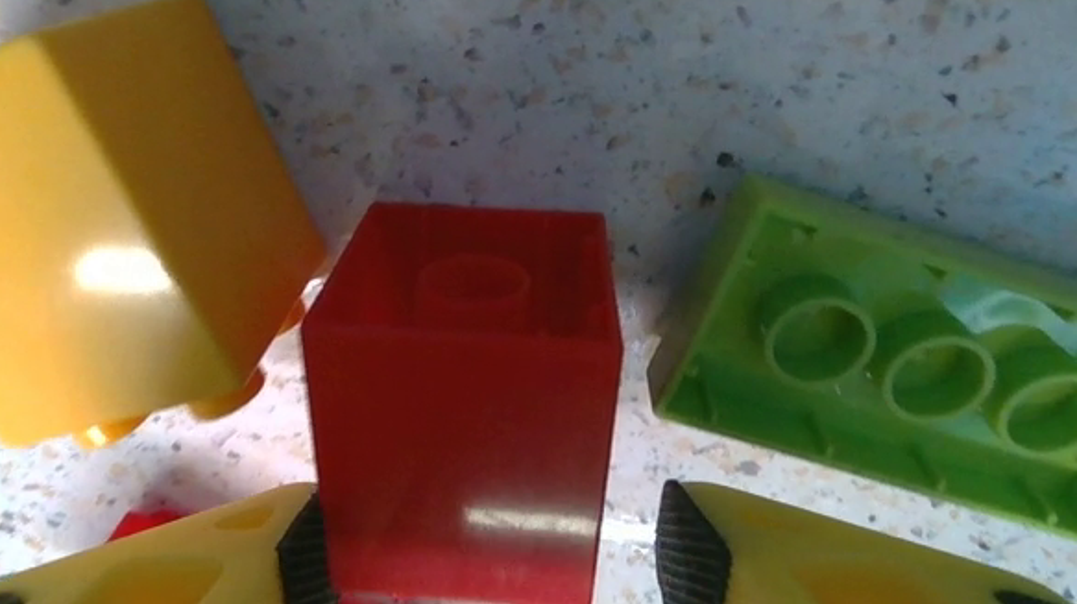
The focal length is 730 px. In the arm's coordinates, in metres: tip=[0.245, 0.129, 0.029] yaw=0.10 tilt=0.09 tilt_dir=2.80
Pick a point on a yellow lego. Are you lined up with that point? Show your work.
Yellow lego: at (89, 215)
Spot straight below the gripper: (499, 517)
Error right in the image ≈ -0.037 m
Error up in the image ≈ 0.046 m
Image right, in the arm's axes = (cos(yaw), sin(yaw)) = (cos(0.10), sin(0.10)) = (0.995, 0.100)
Image up, in the arm's axes = (-sin(yaw), cos(yaw)) = (-0.100, 0.995)
Move = error right × image right + error up × image up = -0.037 × (0.995, 0.100) + 0.046 × (-0.100, 0.995) = (-0.041, 0.042) m
Goal = tip + move = (0.245, 0.129) + (-0.041, 0.042) = (0.204, 0.171) m
Distance to move = √((-0.041)² + 0.042²) = 0.059 m
Lined up (within 0.02 m)? 0.059 ≥ 0.02, so no
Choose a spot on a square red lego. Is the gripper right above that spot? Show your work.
Square red lego: at (459, 409)
Spot straight below the gripper: (499, 517)
Error right in the image ≈ -0.004 m
Error up in the image ≈ 0.024 m
Image right, in the arm's axes = (cos(yaw), sin(yaw)) = (cos(0.10), sin(0.10)) = (0.995, 0.100)
Image up, in the arm's axes = (-sin(yaw), cos(yaw)) = (-0.100, 0.995)
Move = error right × image right + error up × image up = -0.004 × (0.995, 0.100) + 0.024 × (-0.100, 0.995) = (-0.006, 0.023) m
Goal = tip + move = (0.245, 0.129) + (-0.006, 0.023) = (0.239, 0.152) m
Distance to move = √((-0.006)² + 0.023²) = 0.024 m
Lined up (within 0.02 m)? 0.024 ≥ 0.02, so no
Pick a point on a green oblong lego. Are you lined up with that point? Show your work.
Green oblong lego: at (883, 353)
Spot straight below the gripper: (499, 517)
Error right in the image ≈ 0.047 m
Error up in the image ≈ 0.019 m
Image right, in the arm's axes = (cos(yaw), sin(yaw)) = (cos(0.10), sin(0.10)) = (0.995, 0.100)
Image up, in the arm's axes = (-sin(yaw), cos(yaw)) = (-0.100, 0.995)
Move = error right × image right + error up × image up = 0.047 × (0.995, 0.100) + 0.019 × (-0.100, 0.995) = (0.045, 0.024) m
Goal = tip + move = (0.245, 0.129) + (0.045, 0.024) = (0.290, 0.153) m
Distance to move = √(0.045² + 0.024²) = 0.051 m
Lined up (within 0.02 m)? 0.051 ≥ 0.02, so no
